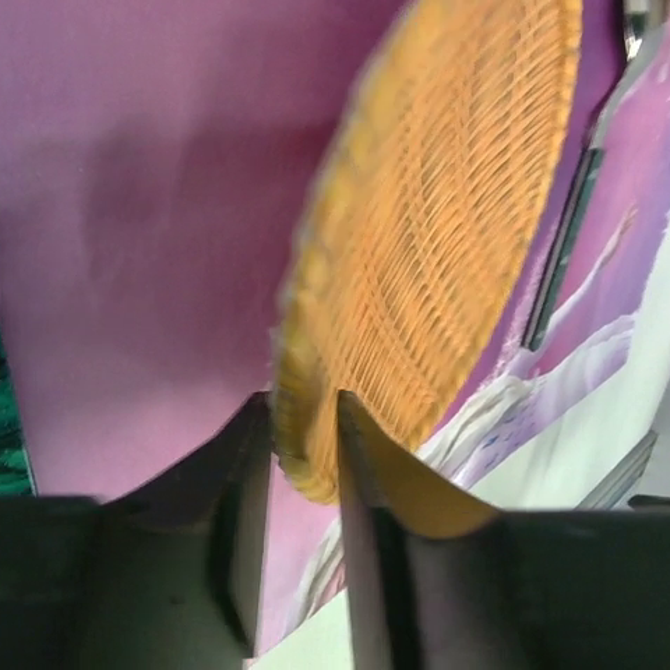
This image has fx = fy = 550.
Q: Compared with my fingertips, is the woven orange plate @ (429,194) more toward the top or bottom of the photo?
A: top
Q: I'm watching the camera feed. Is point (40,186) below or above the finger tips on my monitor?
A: above
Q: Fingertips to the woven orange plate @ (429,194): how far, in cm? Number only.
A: 7.6
